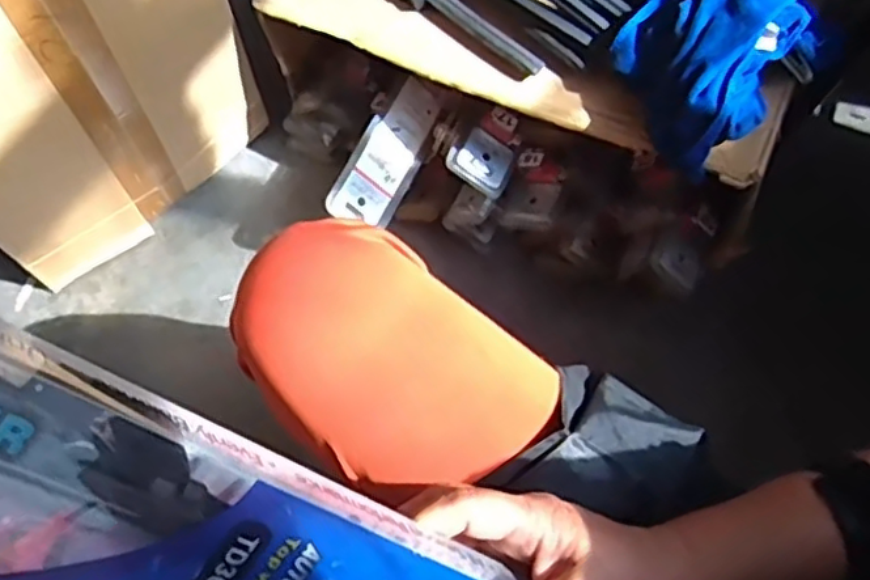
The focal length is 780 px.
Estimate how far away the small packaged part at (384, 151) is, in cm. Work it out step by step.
Edges: (428, 84), (349, 220)
Actual size ≈ 17.1 cm
Size in pixels = √((428 − 349)² + (220 − 84)²) = 157 px
Depth = focal length × actual size / size in pixels = 780 × 17.1 / 157 = 85.0 cm
